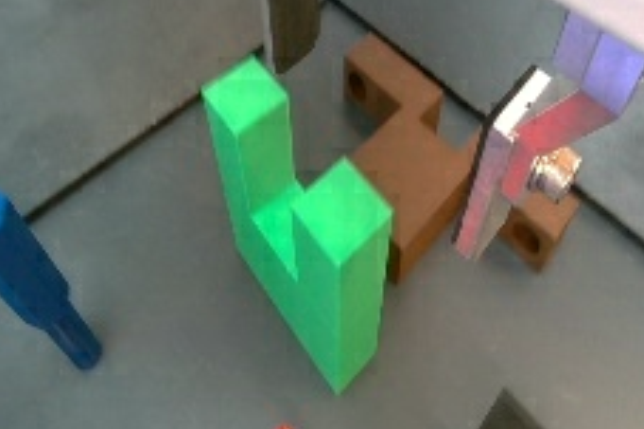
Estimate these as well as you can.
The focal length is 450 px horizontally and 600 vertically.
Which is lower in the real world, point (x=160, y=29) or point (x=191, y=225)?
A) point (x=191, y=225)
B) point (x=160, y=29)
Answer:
A) point (x=191, y=225)
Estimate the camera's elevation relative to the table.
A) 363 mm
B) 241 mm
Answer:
B) 241 mm
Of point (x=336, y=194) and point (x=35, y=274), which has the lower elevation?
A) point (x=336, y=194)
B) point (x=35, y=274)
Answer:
B) point (x=35, y=274)
